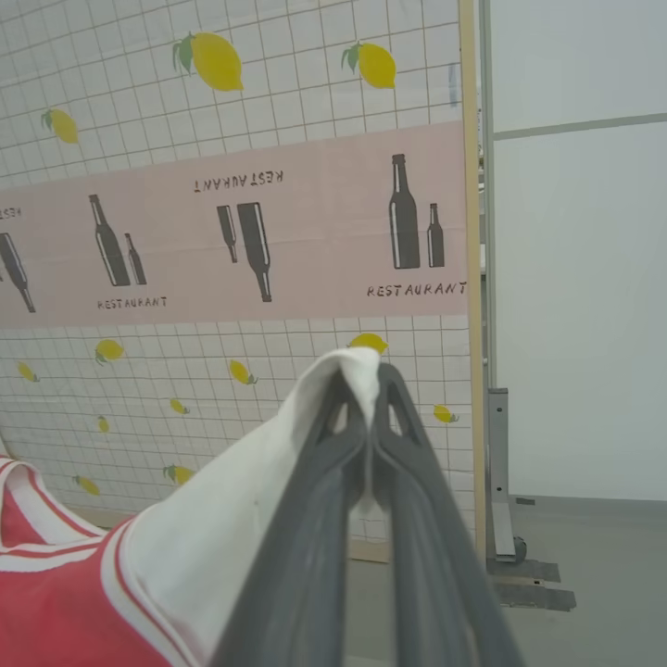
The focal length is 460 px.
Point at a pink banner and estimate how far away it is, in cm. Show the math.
Location: (304, 230)
Endpoints: (184, 162), (191, 321)
Size in pixels = √((191 - 184)² + (321 - 162)²) = 159 px
Real size ≈ 30.8 cm
Distance = focal length · real size / size in pixels = 460 · 30.8 / 159 = 89.1 cm
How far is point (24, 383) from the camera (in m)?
1.14
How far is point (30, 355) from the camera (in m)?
1.09
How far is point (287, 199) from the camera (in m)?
0.80
